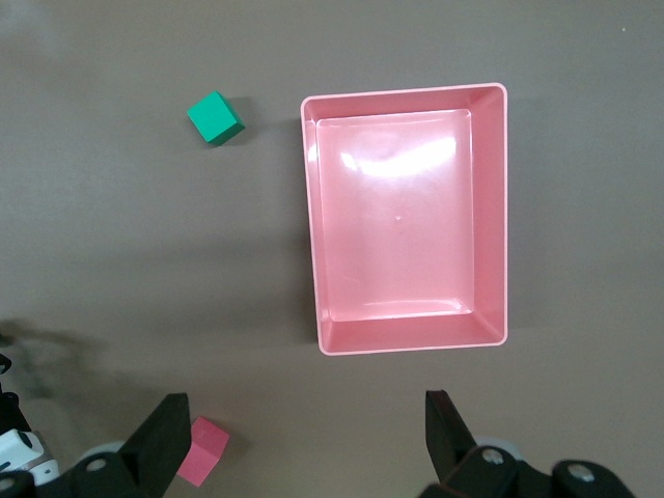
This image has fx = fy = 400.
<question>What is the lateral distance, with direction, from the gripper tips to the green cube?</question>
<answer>Left by 0.136 meters</answer>
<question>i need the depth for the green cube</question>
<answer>0.520 meters</answer>
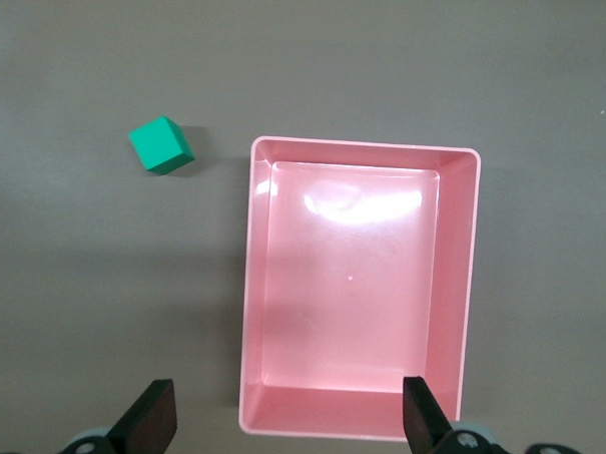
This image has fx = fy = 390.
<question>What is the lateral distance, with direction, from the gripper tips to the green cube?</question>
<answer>Left by 0.167 meters</answer>
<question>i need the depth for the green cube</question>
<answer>0.449 meters</answer>
